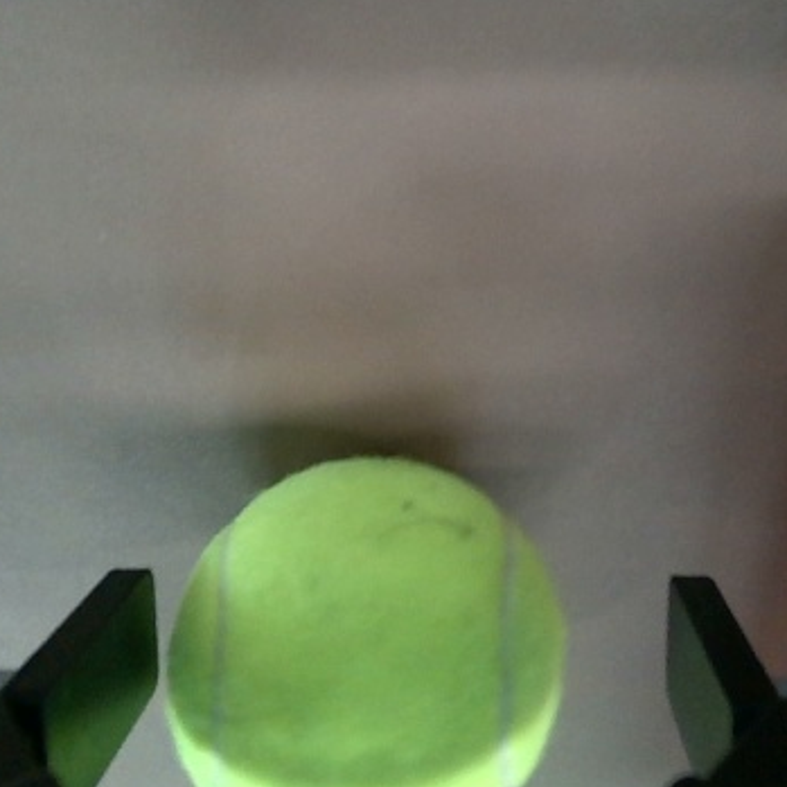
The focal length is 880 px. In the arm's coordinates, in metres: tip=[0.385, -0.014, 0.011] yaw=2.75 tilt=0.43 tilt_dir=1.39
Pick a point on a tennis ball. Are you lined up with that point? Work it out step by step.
Tennis ball: at (366, 628)
Where the gripper would land: (414, 522)
Error right in the image ≈ -0.008 m
Error up in the image ≈ 0.026 m, after correcting for the viewing angle (in raw pixels, the point is below the landing spot)
Image right, in the arm's axes = (cos(yaw), sin(yaw)) = (cos(2.75), sin(2.75)) = (-0.924, 0.382)
Image up, in the arm's axes = (-sin(yaw), cos(yaw)) = (-0.382, -0.924)
Move = error right × image right + error up × image up = -0.008 × (-0.924, 0.382) + 0.026 × (-0.382, -0.924) = (-0.003, -0.027) m
Goal = tip + move = (0.385, -0.014) + (-0.003, -0.027) = (0.382, -0.041) m
Length of the move = √((-0.003)² + (-0.027)²) = 0.027 m
Lined up (within 0.02 m)? 0.027 ≥ 0.02, so no
